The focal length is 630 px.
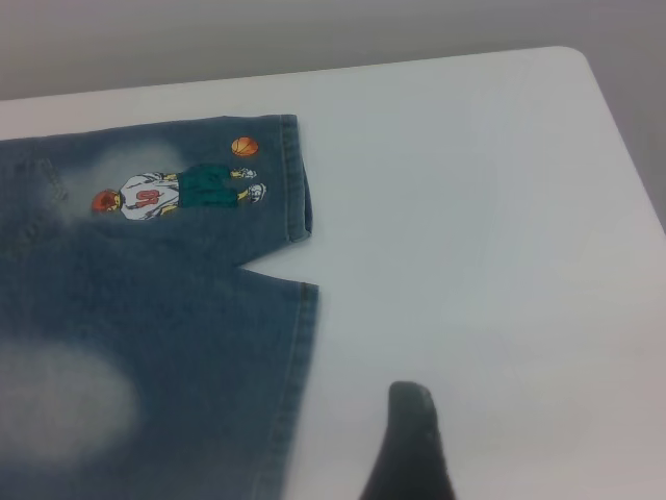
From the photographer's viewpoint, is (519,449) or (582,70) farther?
(582,70)

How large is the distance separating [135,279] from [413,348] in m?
0.240

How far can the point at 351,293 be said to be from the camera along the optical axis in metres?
0.521

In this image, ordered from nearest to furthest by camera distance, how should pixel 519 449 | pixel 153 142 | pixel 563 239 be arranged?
pixel 519 449 → pixel 563 239 → pixel 153 142

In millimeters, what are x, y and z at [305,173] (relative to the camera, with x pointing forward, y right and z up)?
(620, -21, 81)

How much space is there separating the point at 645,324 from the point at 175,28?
23.74 inches

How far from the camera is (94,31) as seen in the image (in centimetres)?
76.7

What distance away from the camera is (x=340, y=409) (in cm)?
45.7

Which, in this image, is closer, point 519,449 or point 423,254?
point 519,449

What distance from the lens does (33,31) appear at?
30.17 inches

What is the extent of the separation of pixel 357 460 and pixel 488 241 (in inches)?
8.68

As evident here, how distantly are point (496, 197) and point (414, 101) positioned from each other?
0.528 ft

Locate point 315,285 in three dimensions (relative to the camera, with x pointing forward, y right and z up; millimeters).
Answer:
(527, -10, -25)

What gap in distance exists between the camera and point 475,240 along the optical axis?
544 mm

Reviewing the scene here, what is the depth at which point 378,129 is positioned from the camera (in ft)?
2.133

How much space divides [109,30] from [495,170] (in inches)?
19.31

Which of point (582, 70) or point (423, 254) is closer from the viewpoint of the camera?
point (423, 254)

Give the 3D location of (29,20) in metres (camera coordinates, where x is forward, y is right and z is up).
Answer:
(0.754, -0.352, 0.279)

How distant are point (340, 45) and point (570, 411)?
52.3cm

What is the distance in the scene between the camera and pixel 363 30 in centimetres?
76.6

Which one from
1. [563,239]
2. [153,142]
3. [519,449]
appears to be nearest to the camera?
[519,449]

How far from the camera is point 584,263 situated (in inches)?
20.34

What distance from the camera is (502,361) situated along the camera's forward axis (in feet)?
1.536
